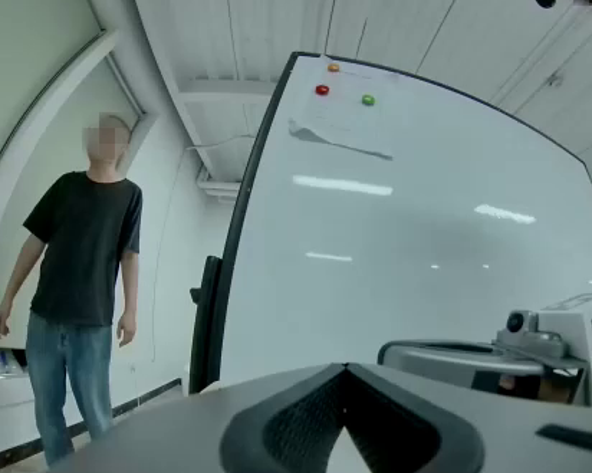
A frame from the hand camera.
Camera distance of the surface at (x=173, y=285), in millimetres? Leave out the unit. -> 2676
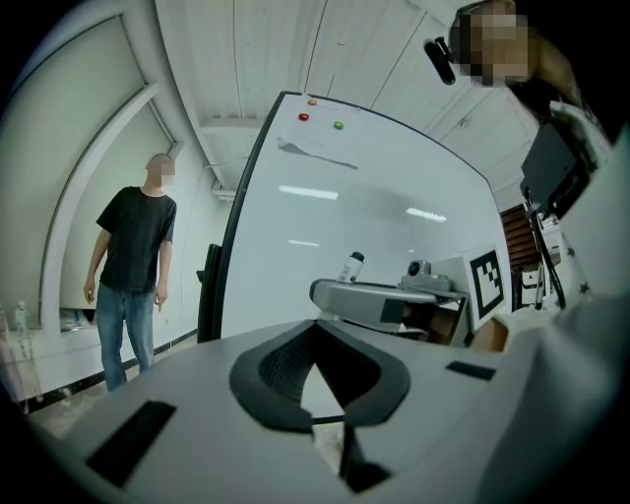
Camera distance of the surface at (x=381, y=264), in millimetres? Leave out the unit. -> 292
